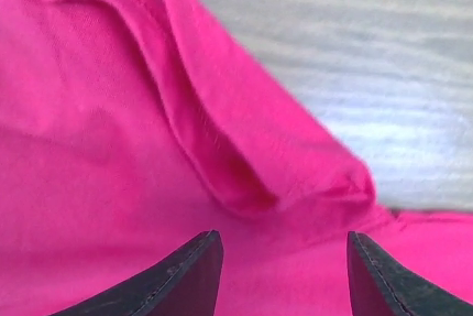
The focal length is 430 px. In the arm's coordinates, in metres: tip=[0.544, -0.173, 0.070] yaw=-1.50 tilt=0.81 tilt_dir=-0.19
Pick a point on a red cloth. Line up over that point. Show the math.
Red cloth: at (114, 131)
Spot straight below the gripper: (262, 221)
Error right in the image ≈ -0.057 m
Error up in the image ≈ 0.038 m
Image right, in the arm's axes = (cos(yaw), sin(yaw)) = (cos(-1.50), sin(-1.50)) = (0.071, -0.997)
Image up, in the arm's axes = (-sin(yaw), cos(yaw)) = (0.997, 0.071)
Move = error right · image right + error up · image up = -0.057 · (0.071, -0.997) + 0.038 · (0.997, 0.071) = (0.034, 0.060) m
Goal = tip + move = (0.544, -0.173) + (0.034, 0.060) = (0.578, -0.113) m
Length of the move = √(0.034² + 0.060²) = 0.069 m
Lined up already (within 0.02 m)? 0.069 ≥ 0.02, so no
